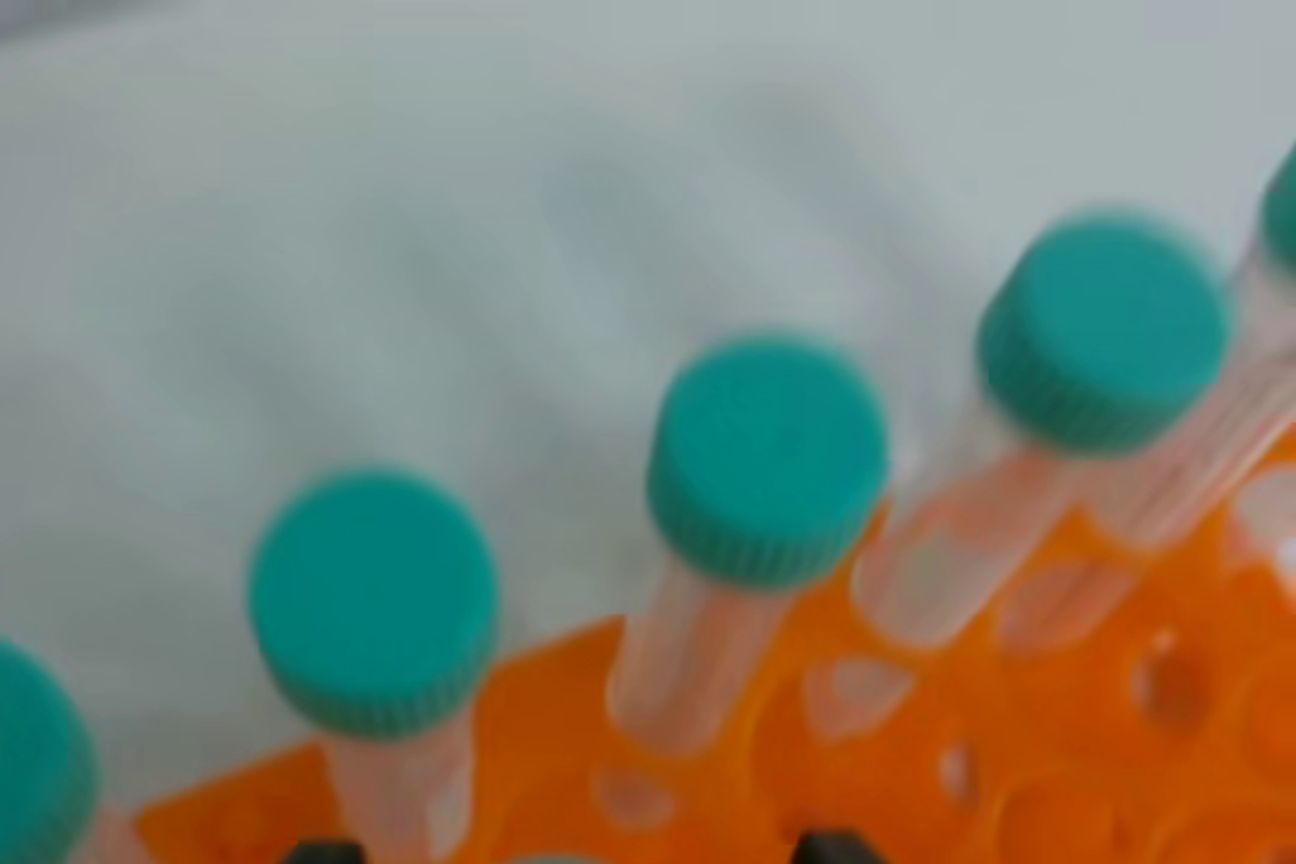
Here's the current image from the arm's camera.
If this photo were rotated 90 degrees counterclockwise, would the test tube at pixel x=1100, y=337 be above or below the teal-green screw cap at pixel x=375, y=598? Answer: above
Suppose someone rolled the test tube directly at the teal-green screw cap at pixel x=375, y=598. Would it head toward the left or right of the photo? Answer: left
